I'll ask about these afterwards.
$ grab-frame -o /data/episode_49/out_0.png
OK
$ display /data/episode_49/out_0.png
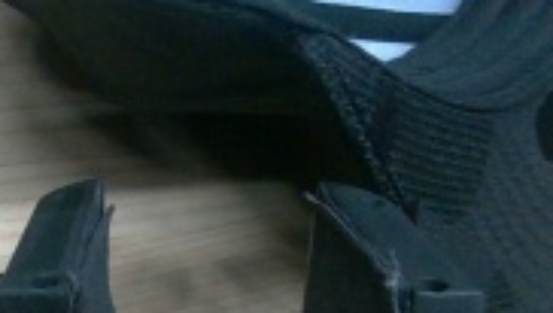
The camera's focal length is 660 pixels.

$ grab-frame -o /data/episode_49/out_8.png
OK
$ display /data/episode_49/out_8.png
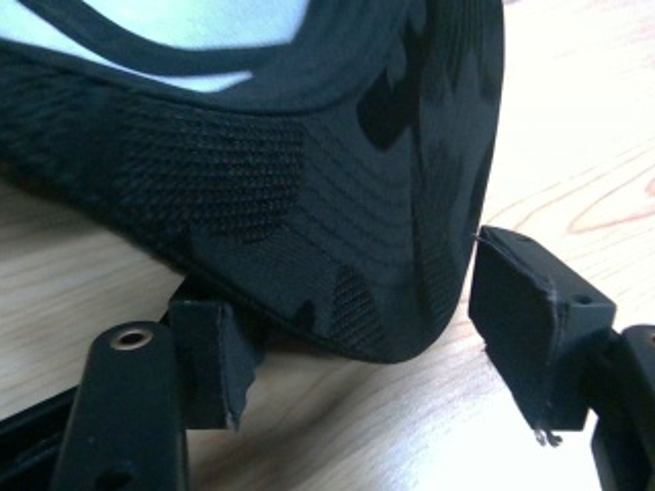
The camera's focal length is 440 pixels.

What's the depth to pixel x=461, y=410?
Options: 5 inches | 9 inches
5 inches
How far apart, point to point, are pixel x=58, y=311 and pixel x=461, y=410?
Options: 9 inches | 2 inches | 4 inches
4 inches
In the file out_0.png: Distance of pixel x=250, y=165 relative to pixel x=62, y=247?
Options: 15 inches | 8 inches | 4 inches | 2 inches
4 inches
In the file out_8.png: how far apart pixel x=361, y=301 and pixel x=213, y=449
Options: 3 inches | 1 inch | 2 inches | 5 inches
2 inches
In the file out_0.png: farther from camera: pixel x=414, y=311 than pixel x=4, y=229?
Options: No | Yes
No
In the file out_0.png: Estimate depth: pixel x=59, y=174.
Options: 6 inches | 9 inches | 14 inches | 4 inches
6 inches
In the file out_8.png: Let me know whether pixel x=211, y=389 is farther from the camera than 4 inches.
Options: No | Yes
No
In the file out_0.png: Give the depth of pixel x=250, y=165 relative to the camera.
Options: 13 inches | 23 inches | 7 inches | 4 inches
7 inches
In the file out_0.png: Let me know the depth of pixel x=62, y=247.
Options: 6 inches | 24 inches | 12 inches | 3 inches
3 inches
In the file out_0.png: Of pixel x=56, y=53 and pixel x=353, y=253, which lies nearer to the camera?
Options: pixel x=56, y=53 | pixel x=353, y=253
pixel x=353, y=253
